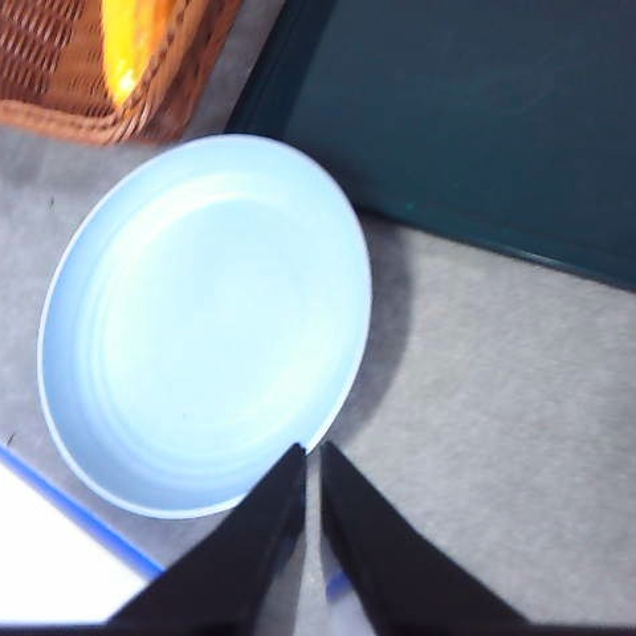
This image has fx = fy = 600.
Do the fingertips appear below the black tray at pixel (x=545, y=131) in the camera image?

Yep

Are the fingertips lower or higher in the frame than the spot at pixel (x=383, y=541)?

Higher

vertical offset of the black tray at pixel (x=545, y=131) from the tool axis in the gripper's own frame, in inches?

Up by 2.0 inches

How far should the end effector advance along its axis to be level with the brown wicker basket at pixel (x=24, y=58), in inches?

14.0 inches

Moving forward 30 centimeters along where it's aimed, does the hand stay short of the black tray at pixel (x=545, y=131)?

Nope

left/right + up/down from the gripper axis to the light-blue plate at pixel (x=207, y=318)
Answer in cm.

Left by 5.7 centimeters; down by 4.9 centimeters

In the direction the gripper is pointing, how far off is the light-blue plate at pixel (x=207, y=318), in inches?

8.0 inches

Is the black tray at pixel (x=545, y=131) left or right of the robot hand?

Right

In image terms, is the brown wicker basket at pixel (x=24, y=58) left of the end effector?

Yep

